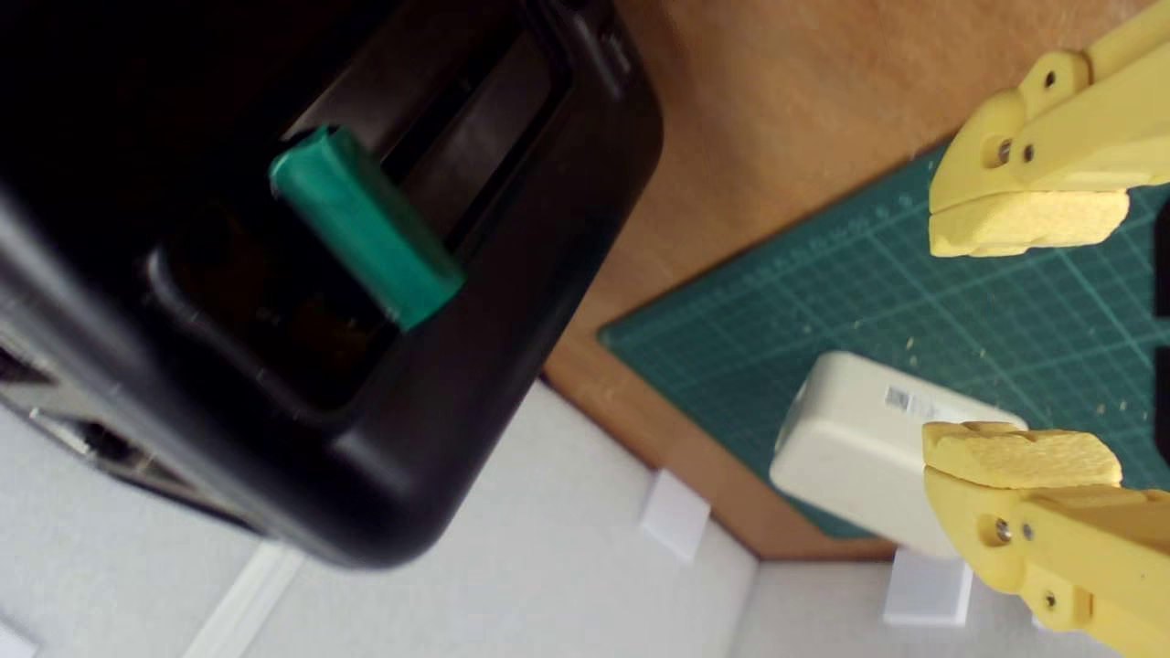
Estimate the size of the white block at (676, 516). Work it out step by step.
Physical size ≈ 8.2 cm
Edges: (649, 494), (701, 536)
Size in pixels = √((701 - 649)² + (536 - 494)²) = 67 px
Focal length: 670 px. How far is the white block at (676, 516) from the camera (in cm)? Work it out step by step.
Distance from the camera = focal length · physical size / size in pixels = 670 · 8.2 / 67 = 82.0 cm
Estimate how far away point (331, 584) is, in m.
0.594
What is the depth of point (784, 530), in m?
0.759
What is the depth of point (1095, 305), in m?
0.371
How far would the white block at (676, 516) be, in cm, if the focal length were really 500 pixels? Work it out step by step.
Distance from the camera = focal length · physical size / size in pixels = 500 · 8.2 / 67 = 61.2 cm
